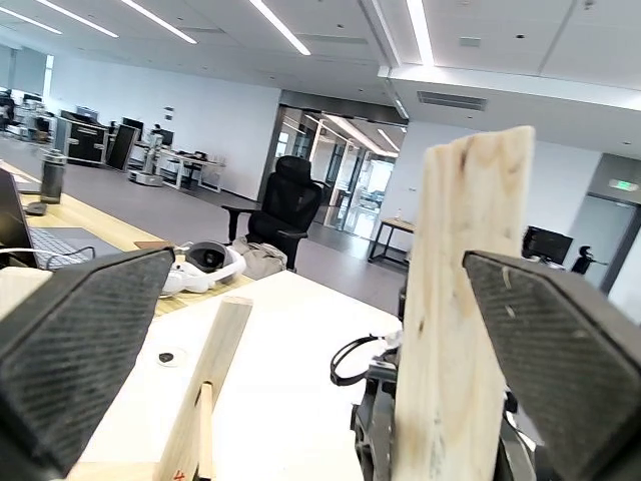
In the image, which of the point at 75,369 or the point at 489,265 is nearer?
the point at 75,369

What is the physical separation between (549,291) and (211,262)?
0.99m

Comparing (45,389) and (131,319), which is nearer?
(45,389)

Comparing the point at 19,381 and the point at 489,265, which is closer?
the point at 19,381

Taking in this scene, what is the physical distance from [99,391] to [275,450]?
0.47m

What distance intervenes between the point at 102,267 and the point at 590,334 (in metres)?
0.09

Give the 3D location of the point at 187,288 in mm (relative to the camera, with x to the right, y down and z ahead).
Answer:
(-341, 105, 793)

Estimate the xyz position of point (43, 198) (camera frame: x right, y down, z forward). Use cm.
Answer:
(-109.6, -19.4, 120.7)

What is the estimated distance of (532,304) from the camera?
6.5 cm

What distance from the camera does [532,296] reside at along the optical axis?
65mm

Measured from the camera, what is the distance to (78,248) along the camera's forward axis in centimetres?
87.9

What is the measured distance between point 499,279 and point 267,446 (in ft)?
1.61

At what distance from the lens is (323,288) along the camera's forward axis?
1.10 metres

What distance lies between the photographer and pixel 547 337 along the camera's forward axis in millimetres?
60

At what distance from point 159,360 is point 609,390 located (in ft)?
2.08

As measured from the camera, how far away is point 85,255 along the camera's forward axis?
2.766ft

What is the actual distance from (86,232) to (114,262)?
1181mm

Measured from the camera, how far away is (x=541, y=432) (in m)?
0.06

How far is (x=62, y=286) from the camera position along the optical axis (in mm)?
57

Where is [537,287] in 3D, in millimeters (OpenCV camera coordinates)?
(46, 8, 63)

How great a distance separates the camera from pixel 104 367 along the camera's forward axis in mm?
65
